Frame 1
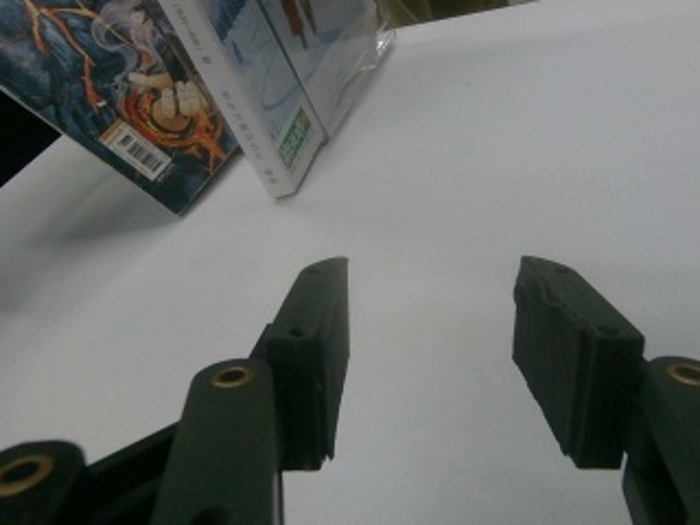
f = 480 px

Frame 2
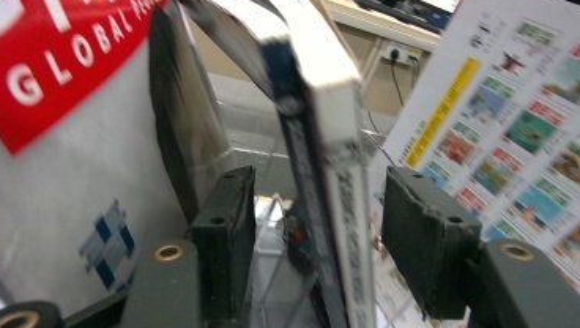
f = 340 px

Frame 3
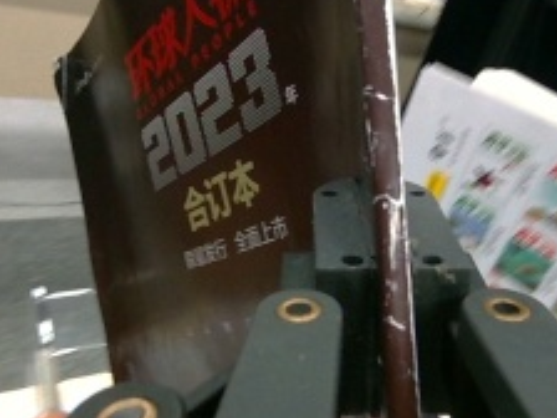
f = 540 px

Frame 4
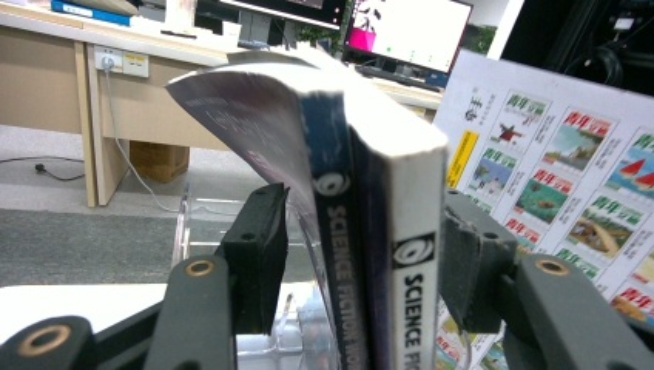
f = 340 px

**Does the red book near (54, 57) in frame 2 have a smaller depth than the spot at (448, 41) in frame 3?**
yes

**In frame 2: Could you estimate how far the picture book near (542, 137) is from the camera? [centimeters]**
20.9

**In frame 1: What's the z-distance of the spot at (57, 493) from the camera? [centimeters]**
5.3

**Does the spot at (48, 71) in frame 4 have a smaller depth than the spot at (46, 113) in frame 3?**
yes

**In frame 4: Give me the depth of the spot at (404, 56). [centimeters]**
178.5

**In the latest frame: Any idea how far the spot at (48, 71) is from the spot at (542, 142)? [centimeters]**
149.6

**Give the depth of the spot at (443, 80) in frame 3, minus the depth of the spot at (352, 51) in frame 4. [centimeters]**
-152.5

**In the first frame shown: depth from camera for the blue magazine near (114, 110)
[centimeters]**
31.6

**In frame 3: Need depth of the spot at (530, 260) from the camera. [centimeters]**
25.3

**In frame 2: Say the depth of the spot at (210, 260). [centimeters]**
7.2

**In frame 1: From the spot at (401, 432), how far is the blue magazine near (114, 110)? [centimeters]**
27.2

